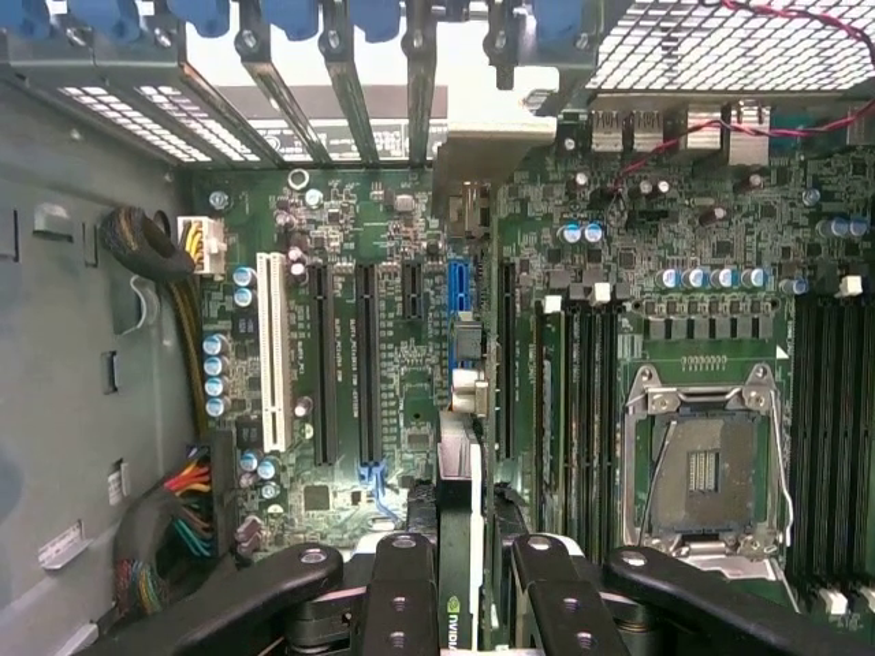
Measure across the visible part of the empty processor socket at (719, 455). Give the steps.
True span ≈ 7.4 cm
Endpoints: (625, 455), (777, 455)
Span in the image = 777 - 625 = 152 px
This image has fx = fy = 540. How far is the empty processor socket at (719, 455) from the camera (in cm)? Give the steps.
Distance = focal length * true span / span in the image = 540 * 7.4 / 152 = 26.3 cm
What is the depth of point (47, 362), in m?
0.152
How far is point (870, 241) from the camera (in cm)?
25.1
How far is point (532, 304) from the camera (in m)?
0.246
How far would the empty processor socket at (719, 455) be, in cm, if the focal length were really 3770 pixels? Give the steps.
Distance = focal length * true span / span in the image = 3770 * 7.4 / 152 = 183.5 cm
